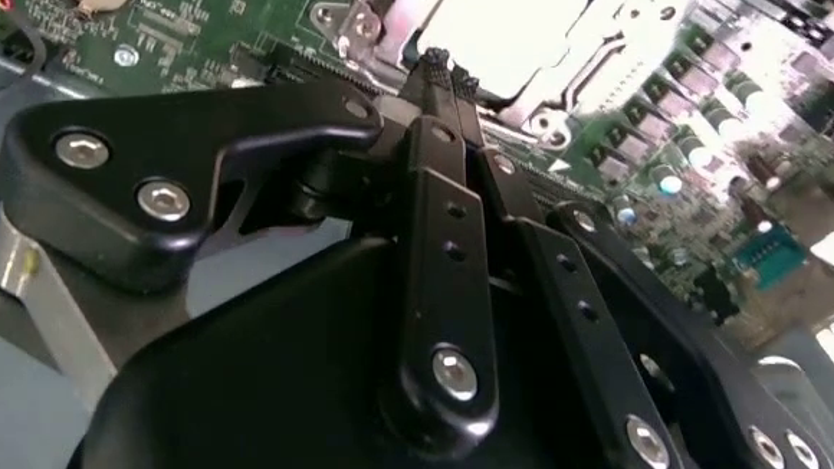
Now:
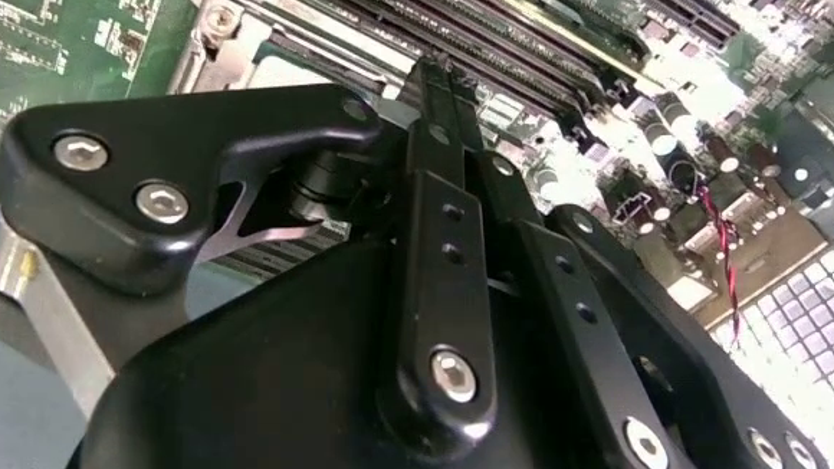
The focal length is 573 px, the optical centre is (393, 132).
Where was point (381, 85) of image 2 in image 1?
out of view
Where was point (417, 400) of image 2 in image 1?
on the gripper
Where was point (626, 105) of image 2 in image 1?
out of view
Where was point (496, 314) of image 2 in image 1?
on the gripper
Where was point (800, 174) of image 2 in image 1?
out of view
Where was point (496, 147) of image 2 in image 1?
[708, 50]
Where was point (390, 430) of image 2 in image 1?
on the gripper
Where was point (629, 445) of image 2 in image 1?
on the gripper
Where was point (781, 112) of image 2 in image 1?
out of view
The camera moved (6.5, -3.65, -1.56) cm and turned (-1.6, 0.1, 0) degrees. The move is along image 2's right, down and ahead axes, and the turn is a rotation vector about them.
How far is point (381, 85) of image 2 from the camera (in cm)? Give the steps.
Same point in image 1: out of view, so can't triangulate
Depth by eye ≈ 18.5 cm
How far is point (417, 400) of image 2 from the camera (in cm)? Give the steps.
Same point in image 1: it moves with the camera, so can't triangulate
Depth by eye ≈ 5.8 cm
